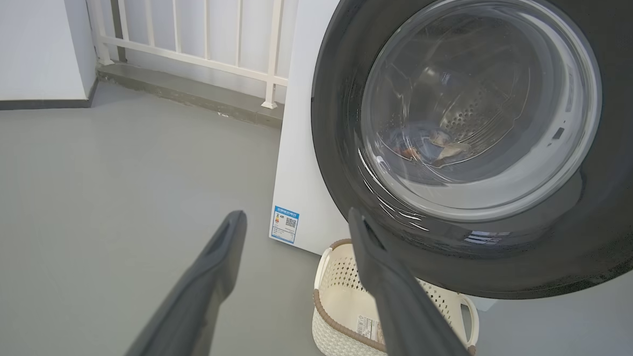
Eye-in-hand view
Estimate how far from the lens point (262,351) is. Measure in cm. 48.2
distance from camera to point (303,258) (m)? 0.685
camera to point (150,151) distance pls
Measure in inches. 38.1
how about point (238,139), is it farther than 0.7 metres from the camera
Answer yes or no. Yes
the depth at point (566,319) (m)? 0.669
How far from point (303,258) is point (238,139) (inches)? 27.6
